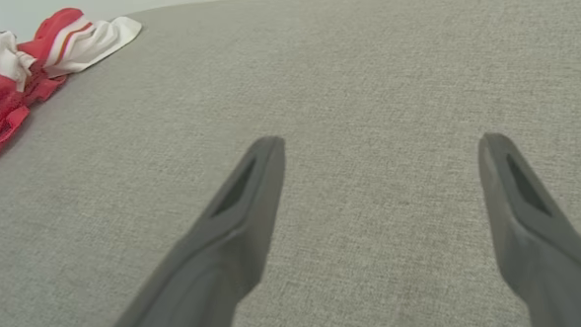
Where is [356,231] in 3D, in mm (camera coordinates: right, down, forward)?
(30, 30, 214)

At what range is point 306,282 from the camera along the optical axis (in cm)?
20.9

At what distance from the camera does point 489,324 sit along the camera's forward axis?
0.16 meters

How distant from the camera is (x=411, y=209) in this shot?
0.681ft

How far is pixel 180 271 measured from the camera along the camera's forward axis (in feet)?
0.27

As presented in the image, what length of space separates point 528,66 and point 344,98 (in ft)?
0.35

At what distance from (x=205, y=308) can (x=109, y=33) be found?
1.646 ft

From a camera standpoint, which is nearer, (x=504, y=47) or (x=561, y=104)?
(x=561, y=104)

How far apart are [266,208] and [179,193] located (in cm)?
19.6

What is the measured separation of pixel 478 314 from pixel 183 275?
12.4 cm

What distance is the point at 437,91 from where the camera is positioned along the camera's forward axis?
0.26 metres

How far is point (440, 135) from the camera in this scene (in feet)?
0.76

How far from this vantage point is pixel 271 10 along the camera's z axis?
457 mm

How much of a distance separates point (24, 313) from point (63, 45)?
292 mm

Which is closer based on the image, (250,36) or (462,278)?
(462,278)

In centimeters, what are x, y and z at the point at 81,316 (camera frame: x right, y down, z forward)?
(-9.8, 7.3, 25.9)

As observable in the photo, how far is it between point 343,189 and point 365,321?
0.07 metres

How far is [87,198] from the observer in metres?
0.32

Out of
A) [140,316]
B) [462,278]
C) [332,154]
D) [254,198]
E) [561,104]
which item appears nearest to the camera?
[140,316]

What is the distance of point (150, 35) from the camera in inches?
20.56

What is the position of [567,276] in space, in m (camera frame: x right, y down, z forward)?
(0.042, 0.018, 0.068)

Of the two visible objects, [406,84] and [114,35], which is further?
[114,35]

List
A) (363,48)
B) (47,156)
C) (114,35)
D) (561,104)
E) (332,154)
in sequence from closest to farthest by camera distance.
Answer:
(561,104), (332,154), (363,48), (47,156), (114,35)
